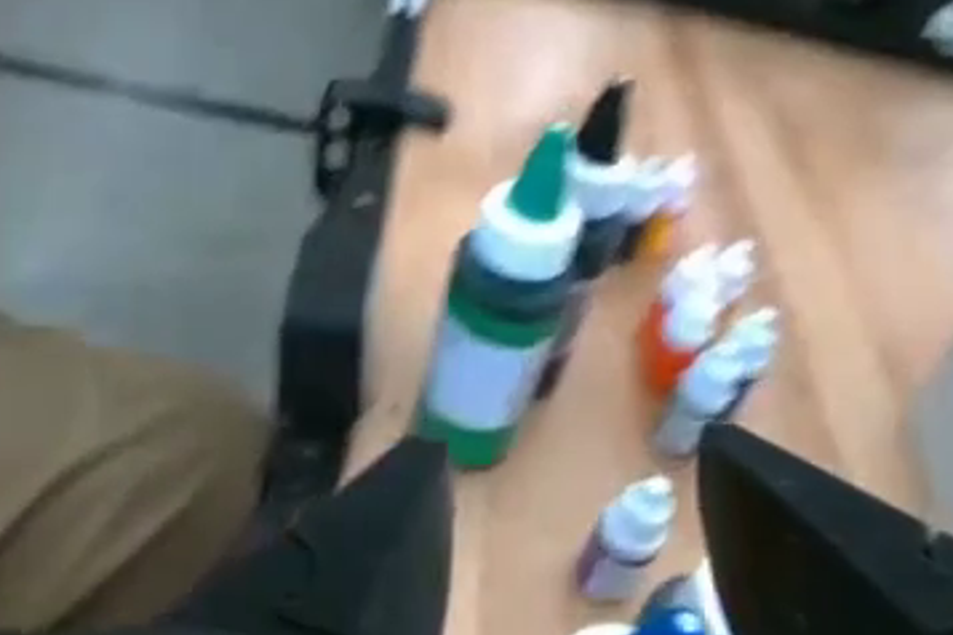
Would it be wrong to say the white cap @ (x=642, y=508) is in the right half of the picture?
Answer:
No.
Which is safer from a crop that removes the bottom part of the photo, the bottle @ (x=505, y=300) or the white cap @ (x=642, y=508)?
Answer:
The bottle.
